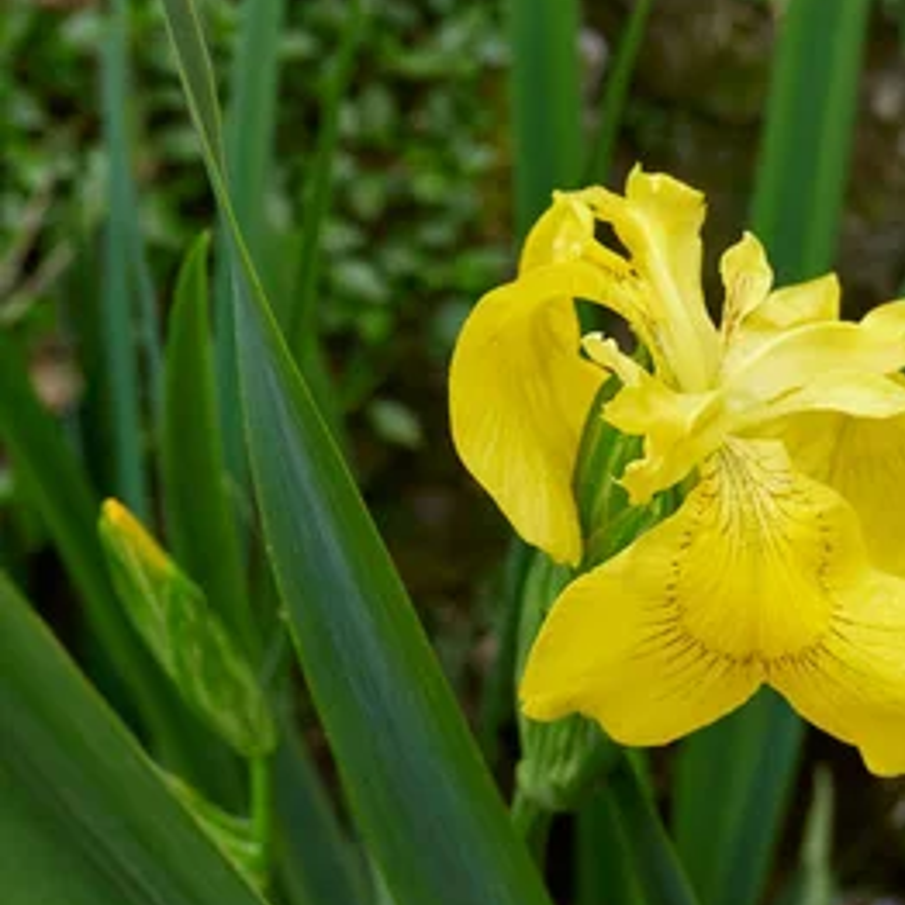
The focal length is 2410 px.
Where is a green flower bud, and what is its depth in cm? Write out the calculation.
Position in the image: (184, 637)
Edges: (101, 506), (267, 754)
Size in pixels = √((267 - 101)² + (754 - 506)²) = 298 px
Real size ≈ 5.0 cm
Depth = focal length · real size / size in pixels = 2410 · 5.0 / 298 = 40.4 cm
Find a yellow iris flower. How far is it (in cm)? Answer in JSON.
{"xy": [761, 481], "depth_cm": 35.6}
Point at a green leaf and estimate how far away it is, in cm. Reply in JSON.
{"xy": [485, 903], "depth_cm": 36.5}
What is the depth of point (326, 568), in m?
0.34
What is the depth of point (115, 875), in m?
0.29
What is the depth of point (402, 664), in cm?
35.0
